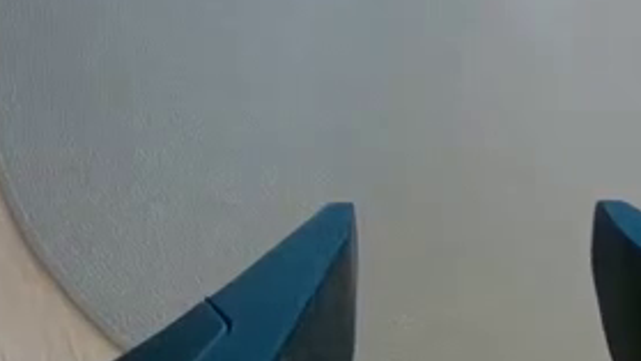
Question: Please tell me the depth of the point at column 361, row 196 as seen from the camera. [centimetres]
Answer: 31.9

Question: Tell me how far into the scene the point at column 481, row 350 sits, measured from the camera. [centimetres]
Answer: 30.5

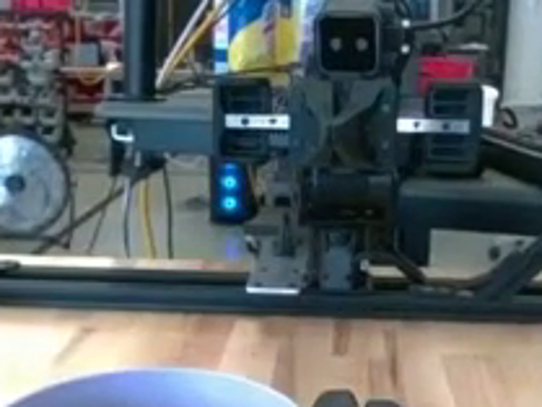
Question: Please tell me the depth of the point at column 14, row 24 as seen from the camera. [centimetres]
Answer: 332.5

Question: Tell me how far into the scene the point at column 426, row 377 sits, measured from the camera. [centimetres]
Answer: 47.3

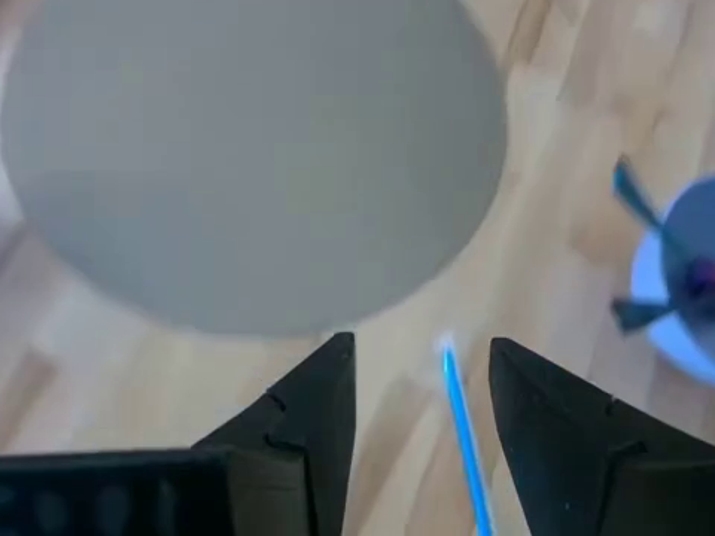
Question: Please tell me the depth of the point at column 203, row 276 as seen from the camera. [centimetres]
Answer: 33.6

Question: Tell me how far into the scene the point at column 489, row 73 sits, measured from the camera. [centimetres]
Answer: 40.0

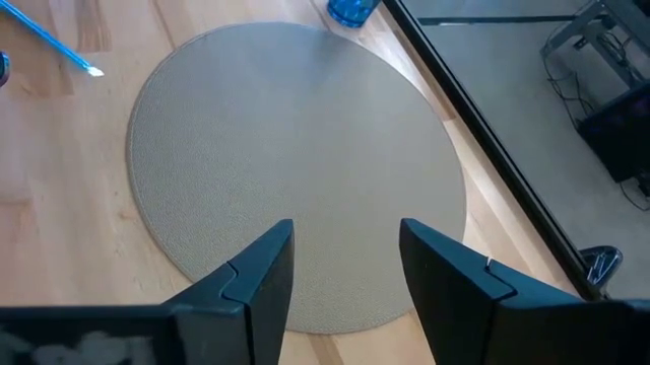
Question: Please tell me the depth of the point at column 559, row 87 as seen from the camera. [centimetres]
Answer: 241.7

Question: Tell me how far into the scene the point at column 266, row 100 sits, measured from the camera. [centimetres]
Answer: 36.6

